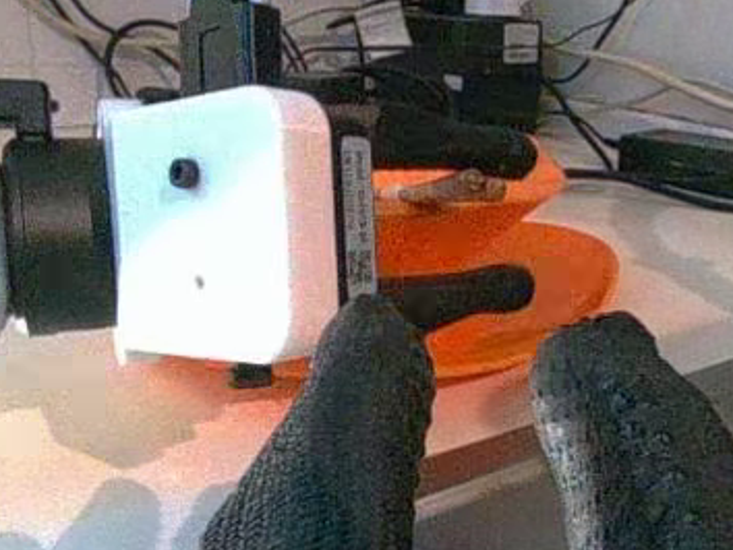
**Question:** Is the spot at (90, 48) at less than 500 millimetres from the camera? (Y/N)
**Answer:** N

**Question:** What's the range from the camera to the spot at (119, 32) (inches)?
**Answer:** 30.6 inches

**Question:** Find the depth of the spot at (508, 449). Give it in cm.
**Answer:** 25.5 centimetres

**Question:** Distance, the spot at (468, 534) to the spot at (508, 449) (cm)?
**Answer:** 4.5 centimetres

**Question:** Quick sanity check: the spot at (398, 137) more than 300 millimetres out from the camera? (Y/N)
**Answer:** N

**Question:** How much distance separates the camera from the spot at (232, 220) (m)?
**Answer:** 0.170 metres

